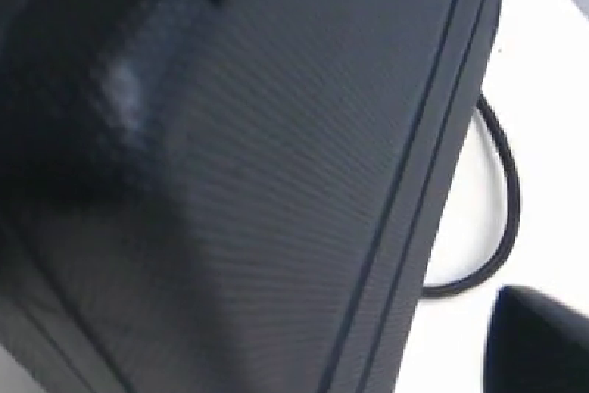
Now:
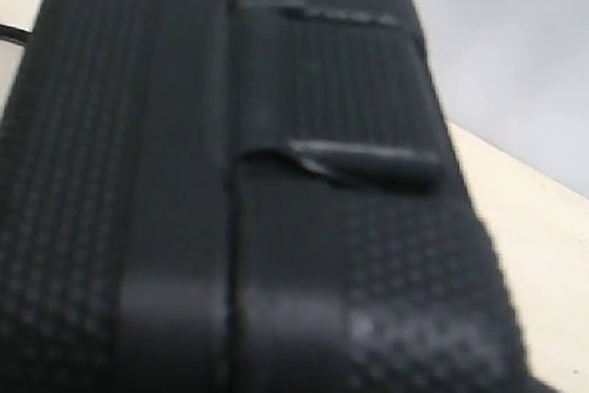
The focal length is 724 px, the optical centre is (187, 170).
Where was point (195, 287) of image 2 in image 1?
moved
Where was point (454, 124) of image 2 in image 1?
out of view
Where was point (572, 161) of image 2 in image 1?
out of view
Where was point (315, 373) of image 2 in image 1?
on the gripper
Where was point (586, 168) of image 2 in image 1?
out of view
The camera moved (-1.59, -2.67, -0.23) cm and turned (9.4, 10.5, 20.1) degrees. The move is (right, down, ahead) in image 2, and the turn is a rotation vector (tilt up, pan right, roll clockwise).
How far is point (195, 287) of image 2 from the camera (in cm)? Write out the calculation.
Match in image 1: it moved, so can't triangulate
Depth by eye ≈ 5.6 cm
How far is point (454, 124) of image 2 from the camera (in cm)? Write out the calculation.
Match in image 1: out of view, so can't triangulate
Depth by eye ≈ 52.4 cm
